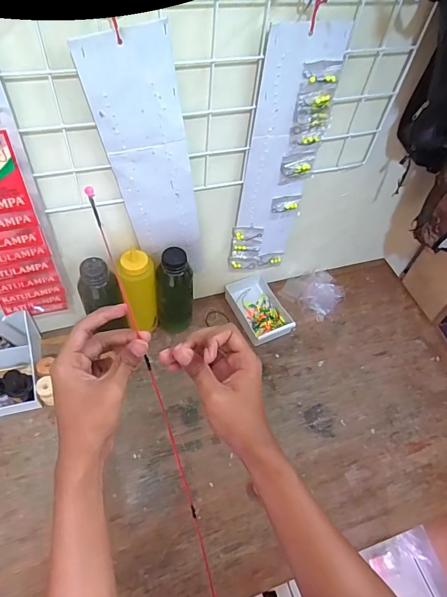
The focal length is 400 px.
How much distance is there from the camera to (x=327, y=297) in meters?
0.838

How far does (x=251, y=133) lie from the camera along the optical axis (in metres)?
0.535

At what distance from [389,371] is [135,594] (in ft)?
1.799

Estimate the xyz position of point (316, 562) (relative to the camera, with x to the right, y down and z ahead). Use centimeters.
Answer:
(8.0, 22.7, 34.7)

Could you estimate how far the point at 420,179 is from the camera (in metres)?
0.838

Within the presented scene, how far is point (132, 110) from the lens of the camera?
449 millimetres

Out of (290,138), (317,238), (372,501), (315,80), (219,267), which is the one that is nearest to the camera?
(315,80)

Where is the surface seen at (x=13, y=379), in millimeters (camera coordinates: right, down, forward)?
(-328, 126, 628)

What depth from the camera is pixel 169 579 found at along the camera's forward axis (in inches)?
21.52

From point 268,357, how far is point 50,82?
0.545 metres

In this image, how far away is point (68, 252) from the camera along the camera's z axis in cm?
62.5

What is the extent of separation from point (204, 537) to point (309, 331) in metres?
0.403

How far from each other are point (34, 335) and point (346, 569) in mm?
571

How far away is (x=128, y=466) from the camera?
625 millimetres

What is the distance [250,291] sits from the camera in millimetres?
828

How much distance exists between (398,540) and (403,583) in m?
0.106

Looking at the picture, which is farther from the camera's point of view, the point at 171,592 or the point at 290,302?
the point at 290,302

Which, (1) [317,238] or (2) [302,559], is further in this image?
(1) [317,238]

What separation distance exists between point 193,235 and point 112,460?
37.7 cm

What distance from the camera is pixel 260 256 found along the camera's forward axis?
734mm

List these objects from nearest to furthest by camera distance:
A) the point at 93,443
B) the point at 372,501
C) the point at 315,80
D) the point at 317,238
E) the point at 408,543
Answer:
the point at 93,443 → the point at 315,80 → the point at 372,501 → the point at 317,238 → the point at 408,543

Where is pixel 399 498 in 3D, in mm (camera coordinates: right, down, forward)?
(277, 314, 632)

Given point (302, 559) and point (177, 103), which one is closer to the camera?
point (302, 559)
